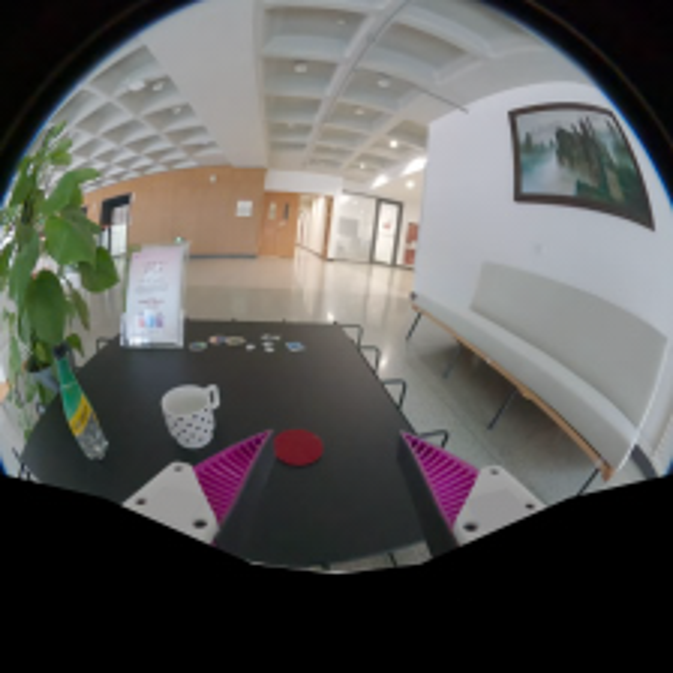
(1) How far is the point at [247, 172] from where the picture was taken? A rough figure will do.
Solution: 6.2 m
(2) How far is the point at [482, 220] from where the picture was taken? A rough figure will do.
Solution: 2.2 m
(3) How far is the point at [307, 386] from where the picture was taken? A rough figure will do.
Solution: 0.6 m
